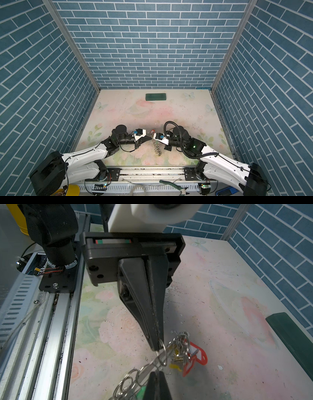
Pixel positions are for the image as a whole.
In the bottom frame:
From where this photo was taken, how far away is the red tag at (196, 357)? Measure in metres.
~0.285 metres
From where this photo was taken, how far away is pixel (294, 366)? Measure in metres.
~0.341 metres
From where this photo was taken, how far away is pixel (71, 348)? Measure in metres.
~0.248 metres
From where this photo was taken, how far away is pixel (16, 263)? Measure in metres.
~0.322 metres
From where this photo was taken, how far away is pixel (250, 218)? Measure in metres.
~0.651 metres
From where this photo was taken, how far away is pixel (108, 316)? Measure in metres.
~0.296 metres
